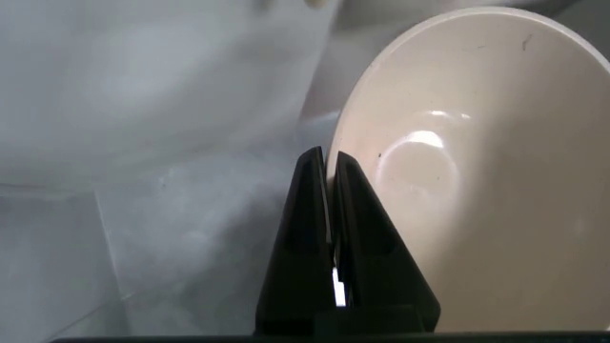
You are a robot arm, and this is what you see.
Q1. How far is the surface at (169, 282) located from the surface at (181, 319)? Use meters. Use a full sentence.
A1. The Euclidean distance from the surface at (169, 282) to the surface at (181, 319) measures 0.084 meters.

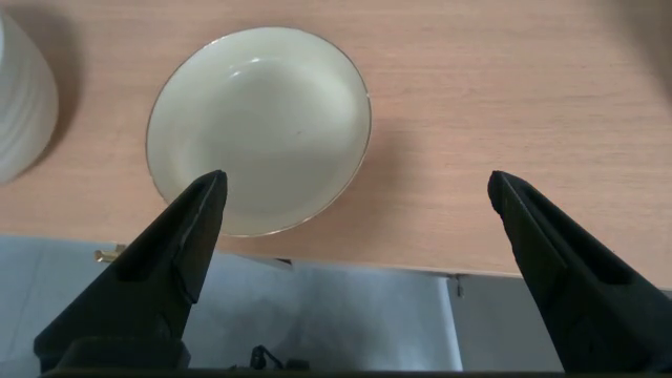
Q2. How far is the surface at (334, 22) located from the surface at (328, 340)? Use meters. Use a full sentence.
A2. The Euclidean distance from the surface at (334, 22) to the surface at (328, 340) measures 0.829 meters.

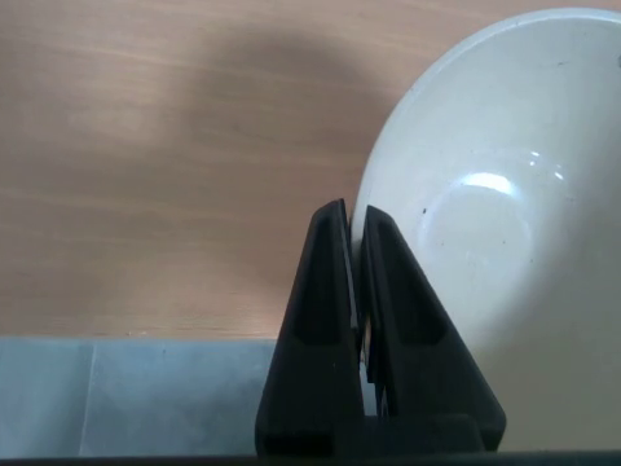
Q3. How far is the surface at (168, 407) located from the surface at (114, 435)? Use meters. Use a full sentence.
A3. The Euclidean distance from the surface at (168, 407) to the surface at (114, 435) measures 0.111 meters.

